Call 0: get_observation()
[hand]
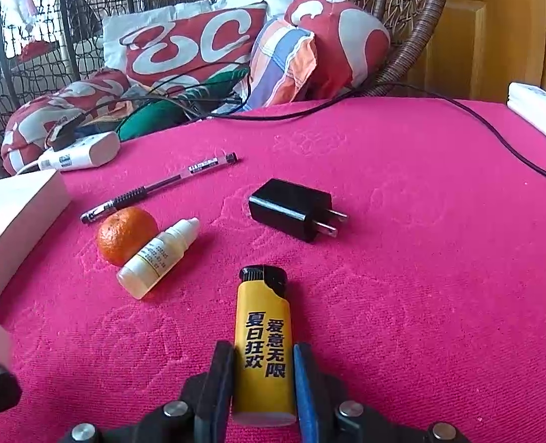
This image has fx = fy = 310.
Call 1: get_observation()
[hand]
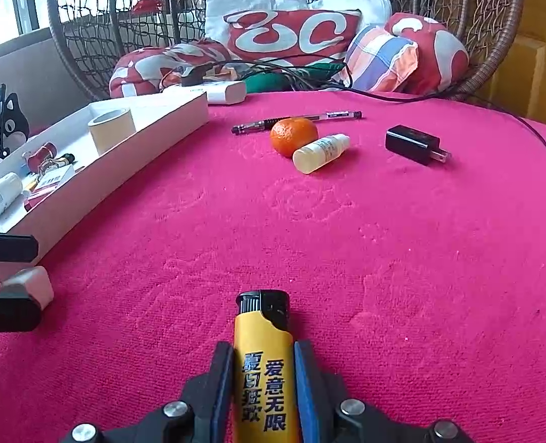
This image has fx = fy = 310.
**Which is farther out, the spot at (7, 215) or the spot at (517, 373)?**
the spot at (7, 215)

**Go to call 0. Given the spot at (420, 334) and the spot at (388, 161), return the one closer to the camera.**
the spot at (420, 334)

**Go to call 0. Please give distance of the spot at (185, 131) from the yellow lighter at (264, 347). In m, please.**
around 0.303 m

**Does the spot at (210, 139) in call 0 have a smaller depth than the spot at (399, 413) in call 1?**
no

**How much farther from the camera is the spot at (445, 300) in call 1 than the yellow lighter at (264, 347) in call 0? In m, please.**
0.023 m

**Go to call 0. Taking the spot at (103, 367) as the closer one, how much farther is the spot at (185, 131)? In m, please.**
around 0.219 m

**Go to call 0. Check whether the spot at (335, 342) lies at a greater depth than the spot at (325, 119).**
no

